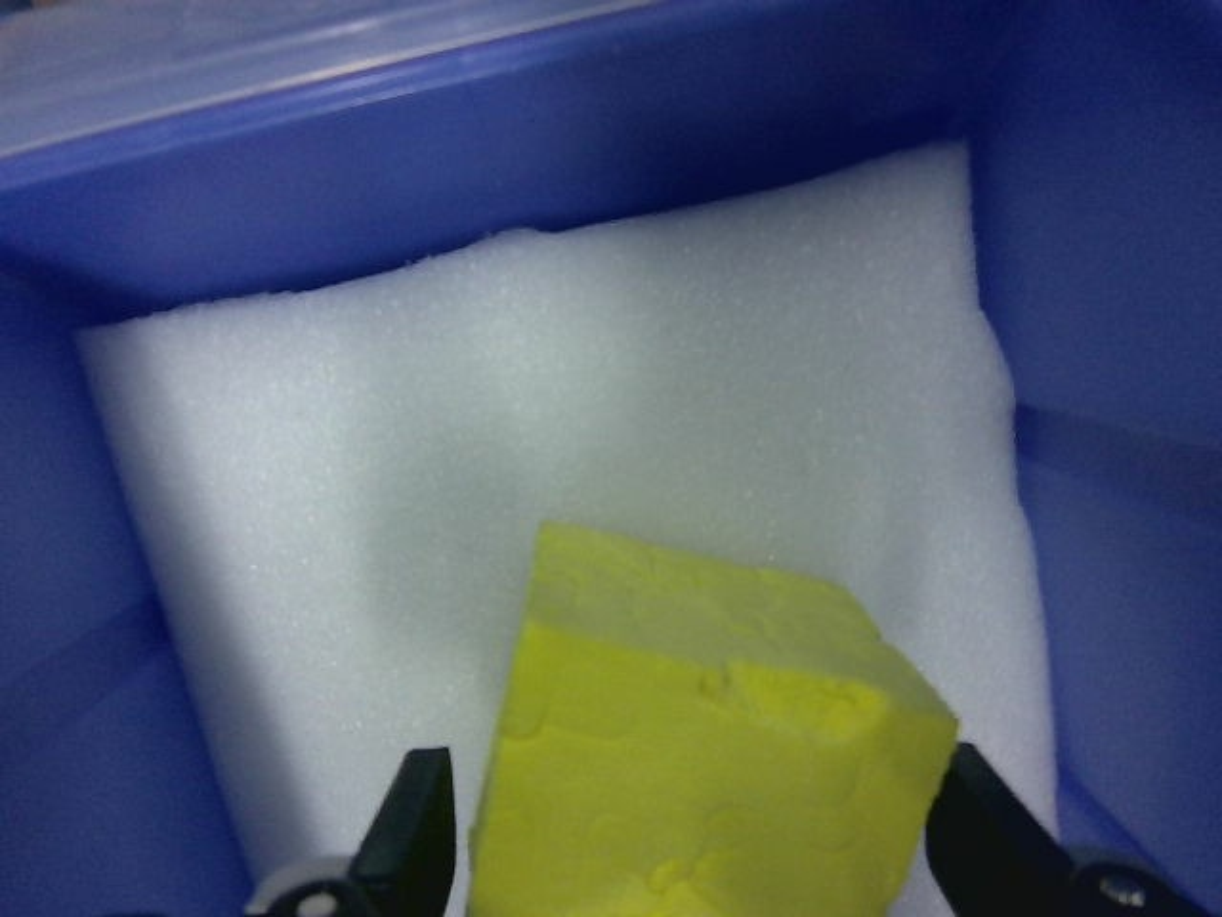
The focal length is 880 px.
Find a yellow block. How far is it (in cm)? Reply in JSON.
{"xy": [707, 746], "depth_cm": 11.9}
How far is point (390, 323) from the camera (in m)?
0.17
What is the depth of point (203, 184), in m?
0.14
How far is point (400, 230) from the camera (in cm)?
16.1
